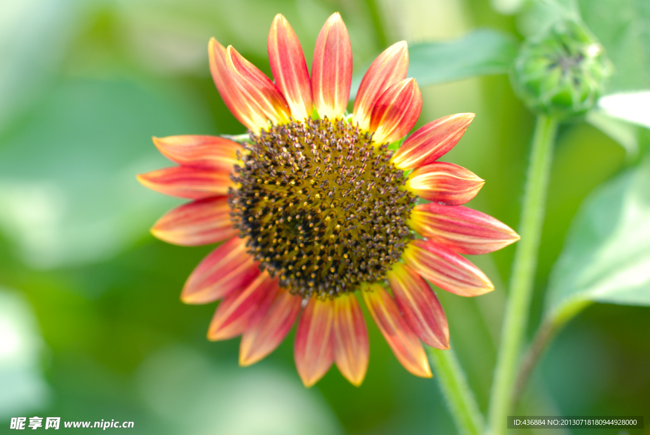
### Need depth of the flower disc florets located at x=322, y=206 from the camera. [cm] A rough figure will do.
Approximately 22 centimeters.

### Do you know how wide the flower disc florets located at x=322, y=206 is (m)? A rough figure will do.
Just about 0.05 meters.

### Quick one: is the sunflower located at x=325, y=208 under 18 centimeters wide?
Yep

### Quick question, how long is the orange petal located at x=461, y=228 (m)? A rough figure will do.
I'd put the orange petal located at x=461, y=228 at 0.03 meters.

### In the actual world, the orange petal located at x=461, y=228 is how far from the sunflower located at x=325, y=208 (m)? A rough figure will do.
About 0.04 meters, straight-line.

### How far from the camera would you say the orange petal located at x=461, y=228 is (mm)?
The depth is 205 millimeters.

